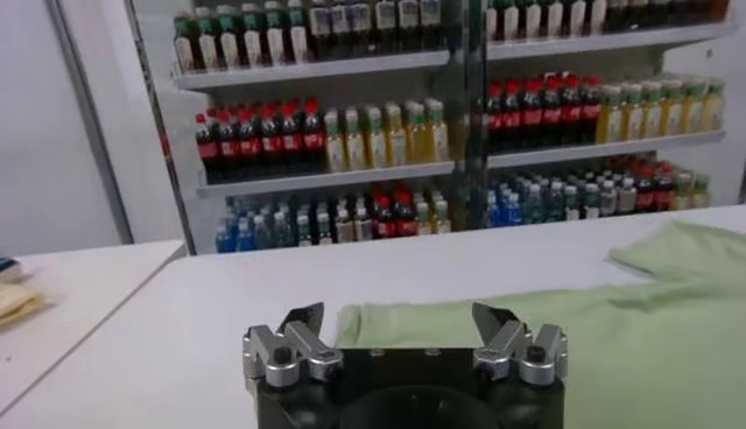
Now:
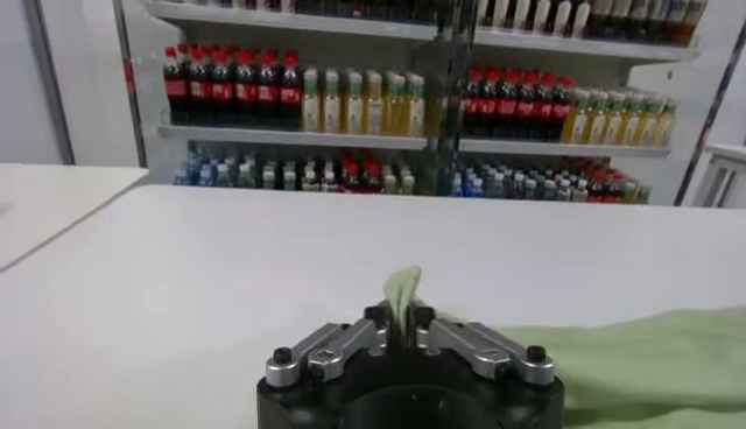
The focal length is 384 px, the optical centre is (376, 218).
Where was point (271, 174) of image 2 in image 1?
[304, 218]
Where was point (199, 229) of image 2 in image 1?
[227, 300]
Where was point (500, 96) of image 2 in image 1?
[523, 107]
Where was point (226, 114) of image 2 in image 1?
[257, 167]
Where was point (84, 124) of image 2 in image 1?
[135, 193]
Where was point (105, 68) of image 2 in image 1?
[148, 139]
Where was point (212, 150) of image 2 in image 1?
[248, 203]
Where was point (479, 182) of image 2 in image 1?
[515, 196]
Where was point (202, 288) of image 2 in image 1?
[227, 369]
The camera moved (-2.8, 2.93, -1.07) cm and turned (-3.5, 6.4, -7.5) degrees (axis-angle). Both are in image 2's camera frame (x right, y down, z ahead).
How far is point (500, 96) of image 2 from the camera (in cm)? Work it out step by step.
Match in image 1: (523, 107)
Lens distortion: small
Corrected for the turn = (523, 107) rotated by (3.5, -6.4, 7.5) degrees = (492, 103)
Disparity in x = 492 − 500 = -8 px, too small to triangulate
Depth by eye ≈ 134.5 cm
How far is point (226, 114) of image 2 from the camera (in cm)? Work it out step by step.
Match in image 1: (257, 167)
Lens distortion: small
Corrected for the turn = (257, 167) rotated by (3.5, -6.4, 7.5) degrees = (216, 121)
Disparity in x = 216 − 226 = -10 px
Pixels from centre = 216 − 376 = -160 px
Depth = (focal length × move right − pixels from centre × move ahead) ÷ disparity = (384 × (-2.8) − (-160) × (-1.07)) ÷ (-10) = (-1075.2 − 171.2) ÷ (-10) = -1246.4 ÷ (-10) = 124.6 cm
